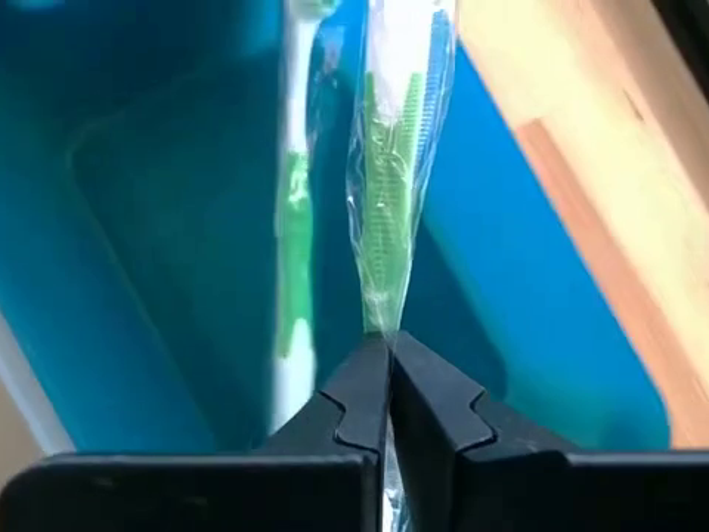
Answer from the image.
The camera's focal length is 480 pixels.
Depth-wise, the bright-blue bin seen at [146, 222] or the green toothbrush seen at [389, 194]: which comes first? The green toothbrush.
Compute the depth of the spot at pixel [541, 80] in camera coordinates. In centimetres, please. 19.2 centimetres.
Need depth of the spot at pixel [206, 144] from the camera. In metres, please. 0.171 metres.
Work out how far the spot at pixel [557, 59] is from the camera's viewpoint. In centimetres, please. 19.3 centimetres.
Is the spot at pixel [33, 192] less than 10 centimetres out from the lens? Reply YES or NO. NO.
